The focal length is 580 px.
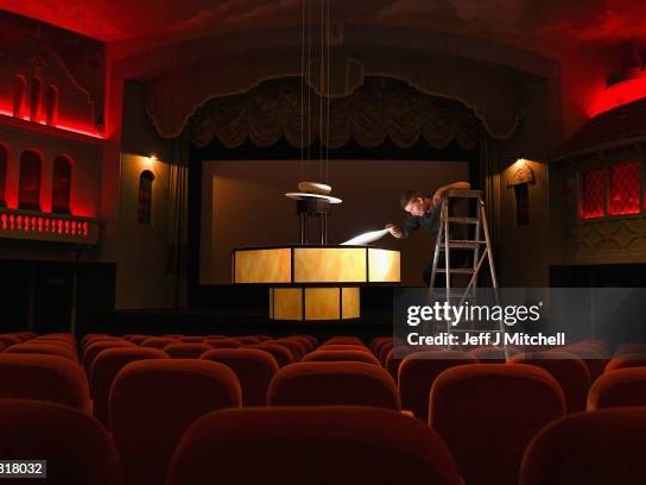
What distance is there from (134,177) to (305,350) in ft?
26.1

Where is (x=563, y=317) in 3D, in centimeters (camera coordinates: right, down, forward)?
(440, 138, 1057)

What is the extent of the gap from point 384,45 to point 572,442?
32.4ft

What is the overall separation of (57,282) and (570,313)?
9.27m

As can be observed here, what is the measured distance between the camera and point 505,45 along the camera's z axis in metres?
10.1

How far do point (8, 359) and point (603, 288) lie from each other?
966 cm

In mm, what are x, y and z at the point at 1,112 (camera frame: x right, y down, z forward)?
(-5237, -2120, 9504)

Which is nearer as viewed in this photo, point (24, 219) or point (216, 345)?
point (216, 345)

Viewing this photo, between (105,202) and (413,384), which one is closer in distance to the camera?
(413,384)

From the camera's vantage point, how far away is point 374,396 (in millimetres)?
1608

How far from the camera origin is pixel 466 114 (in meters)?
11.0

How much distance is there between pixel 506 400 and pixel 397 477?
0.87 meters

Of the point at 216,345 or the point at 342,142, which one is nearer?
the point at 216,345

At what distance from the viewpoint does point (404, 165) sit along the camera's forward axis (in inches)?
465

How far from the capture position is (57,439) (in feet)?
2.62

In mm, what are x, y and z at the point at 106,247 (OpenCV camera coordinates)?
(-3965, 98, 10650)

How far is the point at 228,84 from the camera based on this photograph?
10.4m

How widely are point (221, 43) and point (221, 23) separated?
1.09 feet

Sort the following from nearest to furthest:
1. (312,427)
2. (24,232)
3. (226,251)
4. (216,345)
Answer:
(312,427) < (216,345) < (24,232) < (226,251)

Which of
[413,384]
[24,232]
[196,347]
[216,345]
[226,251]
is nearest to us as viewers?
[413,384]

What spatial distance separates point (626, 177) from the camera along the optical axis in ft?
30.0

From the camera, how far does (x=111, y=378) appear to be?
2.37m

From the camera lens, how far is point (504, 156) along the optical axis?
11034 millimetres
